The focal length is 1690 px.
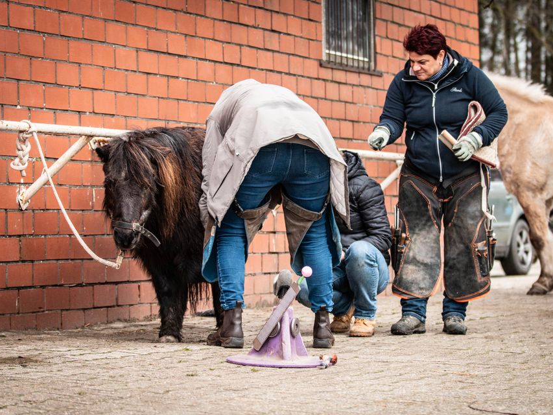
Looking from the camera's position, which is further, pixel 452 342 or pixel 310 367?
pixel 452 342

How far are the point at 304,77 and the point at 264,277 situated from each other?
2.30 m

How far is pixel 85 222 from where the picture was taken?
43.9ft

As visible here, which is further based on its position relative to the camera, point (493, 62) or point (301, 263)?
point (493, 62)

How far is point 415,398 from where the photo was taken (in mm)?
7266

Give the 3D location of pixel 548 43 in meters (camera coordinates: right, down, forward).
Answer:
(8.57, -5.17, 53.05)

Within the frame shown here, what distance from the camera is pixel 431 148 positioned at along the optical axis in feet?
38.5

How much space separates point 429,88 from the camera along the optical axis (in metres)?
11.8

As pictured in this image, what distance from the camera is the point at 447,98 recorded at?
1170cm

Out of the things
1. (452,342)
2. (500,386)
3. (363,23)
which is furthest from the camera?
(363,23)

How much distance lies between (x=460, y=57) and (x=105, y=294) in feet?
12.0

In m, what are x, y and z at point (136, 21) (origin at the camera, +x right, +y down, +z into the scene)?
(-1.18, -1.56, 14.16)

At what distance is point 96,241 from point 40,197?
933mm

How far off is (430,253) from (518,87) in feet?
26.4

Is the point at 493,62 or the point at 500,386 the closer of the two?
the point at 500,386

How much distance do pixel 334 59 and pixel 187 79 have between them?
372 cm

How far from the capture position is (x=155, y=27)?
1444 centimetres

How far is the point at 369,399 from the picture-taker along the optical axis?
7.18 metres

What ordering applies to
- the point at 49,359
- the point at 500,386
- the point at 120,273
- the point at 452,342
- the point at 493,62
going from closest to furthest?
the point at 500,386 → the point at 49,359 → the point at 452,342 → the point at 120,273 → the point at 493,62

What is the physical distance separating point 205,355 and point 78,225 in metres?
3.99

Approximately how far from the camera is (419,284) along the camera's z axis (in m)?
12.0

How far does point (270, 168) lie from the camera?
9532 millimetres

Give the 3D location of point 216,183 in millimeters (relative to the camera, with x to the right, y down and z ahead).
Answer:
(-347, -136, 9713)
